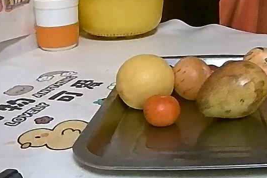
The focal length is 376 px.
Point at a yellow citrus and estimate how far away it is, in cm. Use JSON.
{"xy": [144, 81], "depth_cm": 35.7}
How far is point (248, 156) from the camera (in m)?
0.27
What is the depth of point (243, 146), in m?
0.29
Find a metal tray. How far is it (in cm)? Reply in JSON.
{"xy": [208, 146], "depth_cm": 29.4}
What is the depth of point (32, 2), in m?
0.66
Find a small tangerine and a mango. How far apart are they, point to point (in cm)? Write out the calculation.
Small tangerine: pixel (162, 111), depth ≈ 32.9 cm
Mango: pixel (233, 89), depth ≈ 31.9 cm
Difference in the image plane ≈ 6.4 cm
Depth difference = 32.9 − 31.9 = 1.0 cm
Total distance = √(difference in the image plane² + depth difference²) = √(6.4² + 1.0²) = 6.5 cm
